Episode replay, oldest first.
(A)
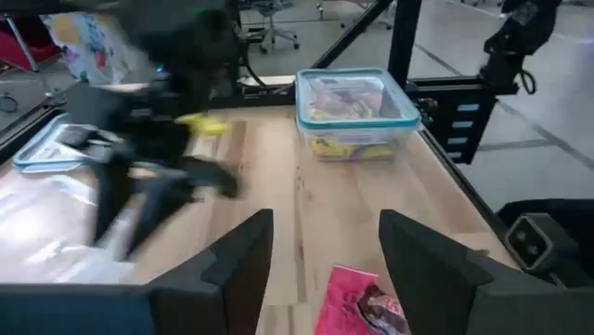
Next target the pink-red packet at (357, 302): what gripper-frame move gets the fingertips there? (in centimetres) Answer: right: 4.6, down: 16.3, forward: 13.2
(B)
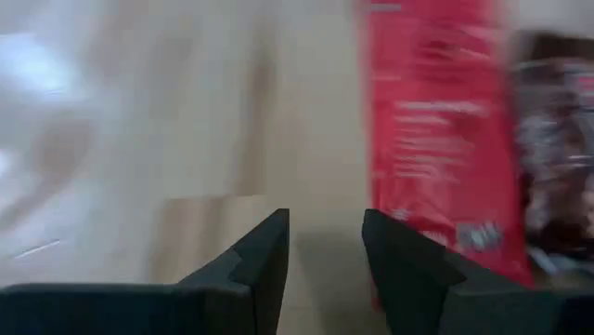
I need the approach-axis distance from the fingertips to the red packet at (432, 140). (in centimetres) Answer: 1.8
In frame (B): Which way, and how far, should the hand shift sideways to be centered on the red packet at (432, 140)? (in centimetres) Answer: right: 4.2
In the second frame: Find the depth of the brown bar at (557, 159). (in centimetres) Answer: 10.6
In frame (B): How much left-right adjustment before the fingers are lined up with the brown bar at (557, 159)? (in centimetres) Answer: right: 8.2
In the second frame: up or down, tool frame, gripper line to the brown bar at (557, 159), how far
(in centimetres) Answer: up: 2.3
